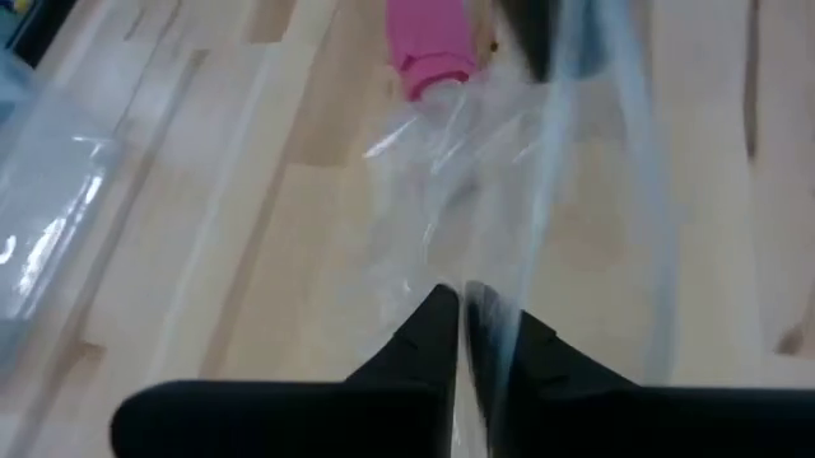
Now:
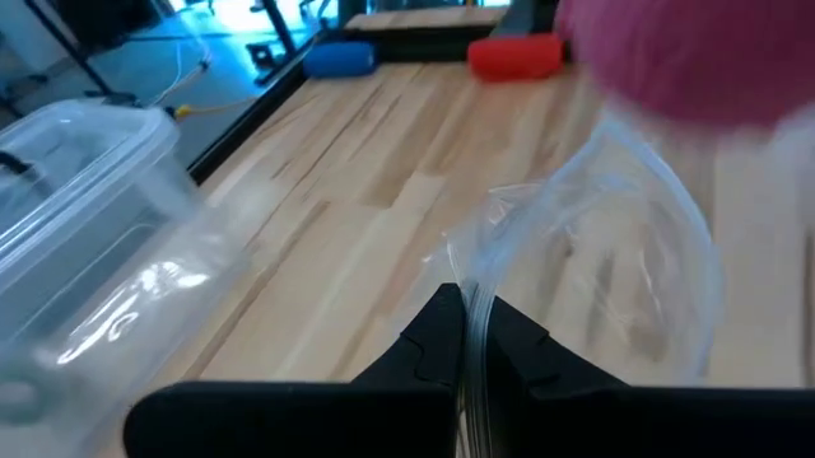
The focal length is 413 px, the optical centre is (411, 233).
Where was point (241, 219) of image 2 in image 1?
[104, 93]
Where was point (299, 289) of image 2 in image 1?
[194, 156]
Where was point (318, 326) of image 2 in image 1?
[225, 190]
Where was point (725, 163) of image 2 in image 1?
out of view
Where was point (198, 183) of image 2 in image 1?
[31, 65]
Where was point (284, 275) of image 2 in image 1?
[173, 145]
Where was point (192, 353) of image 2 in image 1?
[89, 253]
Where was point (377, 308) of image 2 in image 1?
[287, 156]
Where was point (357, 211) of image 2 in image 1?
[242, 52]
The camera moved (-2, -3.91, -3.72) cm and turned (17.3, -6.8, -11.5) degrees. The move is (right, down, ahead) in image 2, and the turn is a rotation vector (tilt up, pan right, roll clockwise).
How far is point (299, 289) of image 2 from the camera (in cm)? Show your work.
In image 1: (194, 156)
Lens distortion: small
With the camera's turn undone = (194, 156) rotated by (-17.3, 6.8, 11.5) degrees = (263, 248)
Parallax in y = 248 − 289 = -41 px
Pixels from centre = 248 − 233 = 15 px
Depth = (focal length × move down − pixels from centre × move ahead) ÷ parallax = (413 × (-3.91) − 15 × (-3.72)) ÷ (-41) = (-1614.83 − (-55.8)) ÷ (-41) = -1559.03 ÷ (-41) = 38.0 cm
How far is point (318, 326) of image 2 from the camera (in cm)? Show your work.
In image 1: (225, 190)
Lens distortion: small
With the camera's turn undone = (225, 190) rotated by (-17.3, 6.8, 11.5) degrees = (280, 284)
Parallax in y = 284 − 326 = -42 px
Pixels from centre = 284 − 233 = 51 px
Depth = (focal length × move down − pixels from centre × move ahead) ÷ parallax = (413 × (-3.91) − 51 × (-3.72)) ÷ (-42) = (-1614.83 − (-189.72)) ÷ (-42) = -1425.11 ÷ (-42) = 33.9 cm
